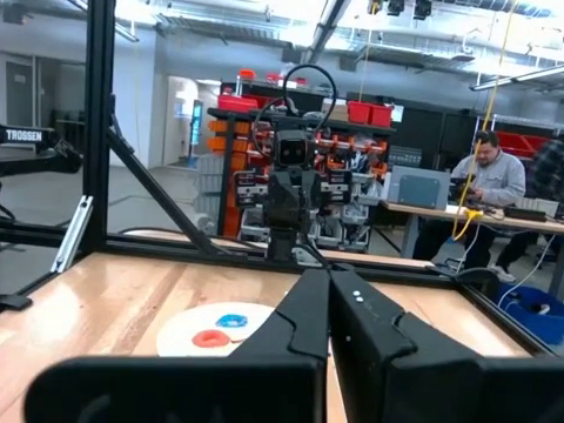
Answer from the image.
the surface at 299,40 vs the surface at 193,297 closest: The surface at 193,297
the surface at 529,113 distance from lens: 4.306 m
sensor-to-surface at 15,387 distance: 0.354 m
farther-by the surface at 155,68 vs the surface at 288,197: 4.072 m
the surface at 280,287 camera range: 0.664 m
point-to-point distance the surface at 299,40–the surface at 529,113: 2.785 m
